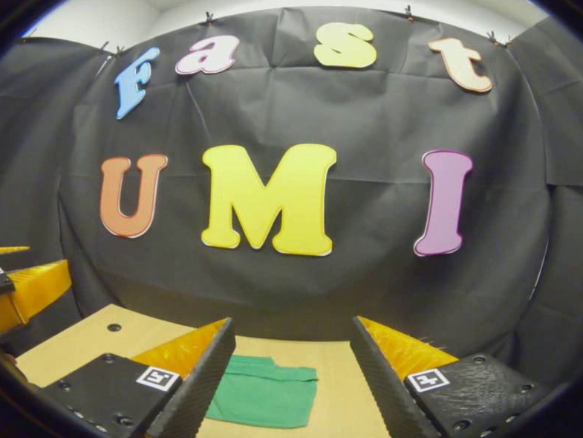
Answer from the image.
Query: Work out how far point (402, 281) is from the camera's viewpoint. In mm, please. Tell me briefly.
Result: Looks like 446 millimetres.
Query: From the camera, how far is point (215, 188), in mm? Tell me briefly.
Result: I'd say 454 millimetres.
Query: Now determine: point (453, 114) or point (164, 160), which is farther from the camera? Tell me briefly.
Result: Point (164, 160).
